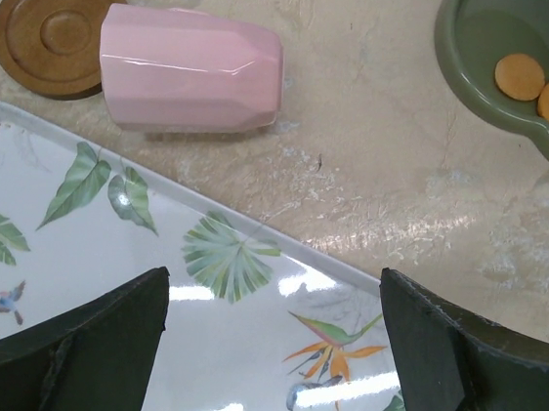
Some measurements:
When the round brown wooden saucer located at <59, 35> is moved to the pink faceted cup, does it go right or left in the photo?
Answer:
Right.
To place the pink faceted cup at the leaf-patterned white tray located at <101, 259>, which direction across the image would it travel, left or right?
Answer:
Left.
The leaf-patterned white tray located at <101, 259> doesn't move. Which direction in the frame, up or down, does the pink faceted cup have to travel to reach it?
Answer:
Down.
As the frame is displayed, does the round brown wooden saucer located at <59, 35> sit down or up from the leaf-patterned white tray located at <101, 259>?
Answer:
Up.
